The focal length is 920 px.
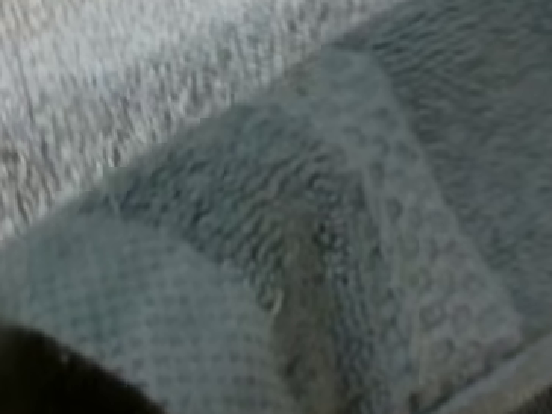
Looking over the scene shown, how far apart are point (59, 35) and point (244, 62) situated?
0.037 m

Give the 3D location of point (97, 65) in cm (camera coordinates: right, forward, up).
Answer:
(-3.5, 18.2, 2.7)

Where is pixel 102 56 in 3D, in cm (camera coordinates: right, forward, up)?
(-3.4, 18.3, 2.9)

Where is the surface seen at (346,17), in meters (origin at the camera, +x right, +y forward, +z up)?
(0.015, 0.201, 0.040)

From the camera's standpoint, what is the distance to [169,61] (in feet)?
0.613

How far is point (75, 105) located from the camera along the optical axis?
0.180 metres

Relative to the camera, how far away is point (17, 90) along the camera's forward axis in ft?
0.581

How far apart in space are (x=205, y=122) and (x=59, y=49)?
31 mm

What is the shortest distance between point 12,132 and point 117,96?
0.021 metres

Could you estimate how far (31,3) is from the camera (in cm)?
17.9

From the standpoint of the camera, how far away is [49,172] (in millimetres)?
178

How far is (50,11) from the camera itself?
0.180 metres

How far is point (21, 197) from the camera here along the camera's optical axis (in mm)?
176

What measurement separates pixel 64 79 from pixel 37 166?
18 mm

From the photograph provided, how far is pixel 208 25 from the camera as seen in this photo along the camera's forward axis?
0.624 ft

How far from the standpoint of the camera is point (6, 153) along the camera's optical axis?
17.6 cm
